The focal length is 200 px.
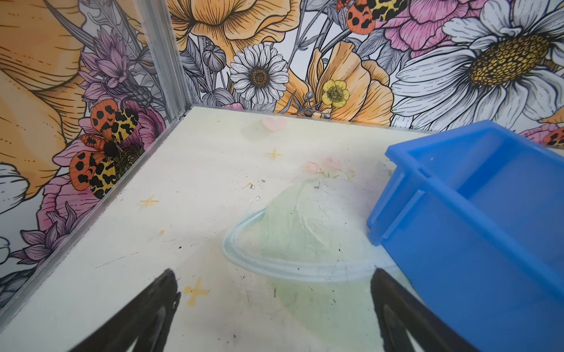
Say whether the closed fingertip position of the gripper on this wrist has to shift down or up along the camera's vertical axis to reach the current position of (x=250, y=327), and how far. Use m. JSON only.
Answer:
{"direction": "down", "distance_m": 0.083}

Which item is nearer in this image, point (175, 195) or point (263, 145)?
point (175, 195)

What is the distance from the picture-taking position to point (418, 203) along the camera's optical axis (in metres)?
0.174

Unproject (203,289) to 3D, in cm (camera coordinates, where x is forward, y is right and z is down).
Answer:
(19.8, -7.3, 11.2)

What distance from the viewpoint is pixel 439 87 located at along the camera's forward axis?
1.278 feet

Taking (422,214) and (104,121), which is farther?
(104,121)

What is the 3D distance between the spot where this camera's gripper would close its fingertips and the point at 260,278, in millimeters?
128

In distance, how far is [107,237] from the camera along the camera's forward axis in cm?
23.1

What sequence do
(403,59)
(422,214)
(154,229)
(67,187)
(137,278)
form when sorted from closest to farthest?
(422,214)
(137,278)
(154,229)
(67,187)
(403,59)

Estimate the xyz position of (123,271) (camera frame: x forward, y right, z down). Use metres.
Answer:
(0.206, -0.158, 0.099)

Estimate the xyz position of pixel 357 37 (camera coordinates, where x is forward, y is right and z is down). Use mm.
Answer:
(359, 149, -225)

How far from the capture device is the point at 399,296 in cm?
7.7

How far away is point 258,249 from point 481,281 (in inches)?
7.46

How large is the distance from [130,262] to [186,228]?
61 mm

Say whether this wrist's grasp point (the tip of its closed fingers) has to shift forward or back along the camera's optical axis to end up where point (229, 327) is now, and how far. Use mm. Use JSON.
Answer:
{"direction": "forward", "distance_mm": 84}

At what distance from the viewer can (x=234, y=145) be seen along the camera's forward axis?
360mm

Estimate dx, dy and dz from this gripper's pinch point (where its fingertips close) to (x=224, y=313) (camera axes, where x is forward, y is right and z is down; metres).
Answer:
(0.091, -0.047, 0.075)

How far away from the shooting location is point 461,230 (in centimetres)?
14.7

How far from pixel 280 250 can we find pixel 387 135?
1.048 feet

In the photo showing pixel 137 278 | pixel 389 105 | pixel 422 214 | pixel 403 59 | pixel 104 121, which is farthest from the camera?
pixel 389 105

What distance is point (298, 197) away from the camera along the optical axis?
28.2 centimetres

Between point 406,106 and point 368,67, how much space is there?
123 millimetres

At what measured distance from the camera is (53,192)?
25.3cm

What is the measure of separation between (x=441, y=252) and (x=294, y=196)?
165mm

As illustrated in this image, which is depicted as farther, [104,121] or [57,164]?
[104,121]

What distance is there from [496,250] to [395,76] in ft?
1.173

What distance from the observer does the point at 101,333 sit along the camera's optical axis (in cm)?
6.0
